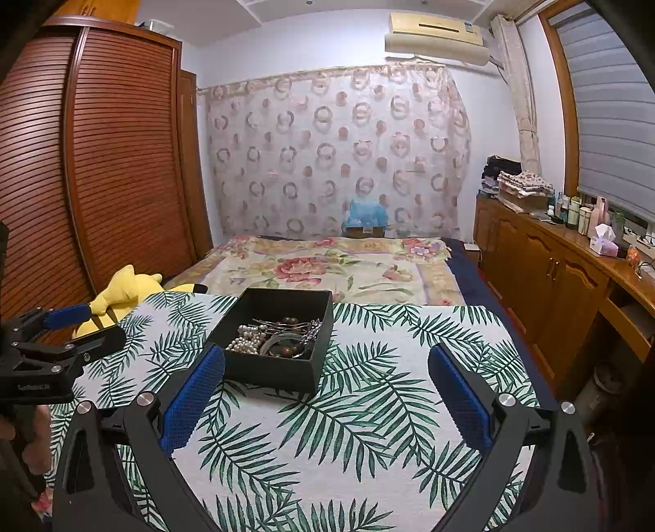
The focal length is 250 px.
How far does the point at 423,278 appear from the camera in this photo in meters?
1.063

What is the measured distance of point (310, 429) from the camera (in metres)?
0.216

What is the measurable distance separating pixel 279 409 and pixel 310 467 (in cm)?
7.6

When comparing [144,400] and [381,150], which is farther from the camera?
[381,150]

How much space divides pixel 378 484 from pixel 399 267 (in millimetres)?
1079

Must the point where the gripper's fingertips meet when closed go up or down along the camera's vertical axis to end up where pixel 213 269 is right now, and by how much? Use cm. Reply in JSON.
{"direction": "up", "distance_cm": 7.3}

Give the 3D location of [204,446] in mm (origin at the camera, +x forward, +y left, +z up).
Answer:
(191, 124, -173)

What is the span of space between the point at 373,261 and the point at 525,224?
1004 mm

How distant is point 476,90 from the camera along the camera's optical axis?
1398mm

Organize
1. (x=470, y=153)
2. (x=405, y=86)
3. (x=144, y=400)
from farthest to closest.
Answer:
(x=470, y=153)
(x=405, y=86)
(x=144, y=400)

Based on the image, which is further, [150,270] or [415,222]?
[415,222]

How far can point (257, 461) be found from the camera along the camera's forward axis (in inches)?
7.19

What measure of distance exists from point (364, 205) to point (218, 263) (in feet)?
4.306

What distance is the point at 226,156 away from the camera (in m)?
2.006

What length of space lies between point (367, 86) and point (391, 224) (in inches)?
47.61

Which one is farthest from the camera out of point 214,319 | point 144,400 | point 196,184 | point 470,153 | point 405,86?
point 196,184

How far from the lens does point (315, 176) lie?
200.9cm

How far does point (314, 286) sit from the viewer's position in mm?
1055

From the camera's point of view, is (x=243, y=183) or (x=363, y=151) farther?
(x=243, y=183)

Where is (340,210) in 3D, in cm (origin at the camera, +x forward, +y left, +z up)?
(211.6, -12.6, 56.1)

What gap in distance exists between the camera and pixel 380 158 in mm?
1877

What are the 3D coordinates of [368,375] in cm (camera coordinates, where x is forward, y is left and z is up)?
(27.5, -4.9, -11.4)

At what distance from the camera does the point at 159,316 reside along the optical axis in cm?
39.9

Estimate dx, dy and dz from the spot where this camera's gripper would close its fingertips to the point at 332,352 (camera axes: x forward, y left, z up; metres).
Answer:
(0.184, -0.007, -0.060)

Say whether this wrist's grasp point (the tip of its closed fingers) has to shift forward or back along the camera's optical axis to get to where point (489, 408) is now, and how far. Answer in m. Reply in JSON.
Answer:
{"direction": "back", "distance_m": 0.068}

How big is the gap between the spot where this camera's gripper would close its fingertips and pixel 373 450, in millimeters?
144

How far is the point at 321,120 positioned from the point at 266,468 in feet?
7.129
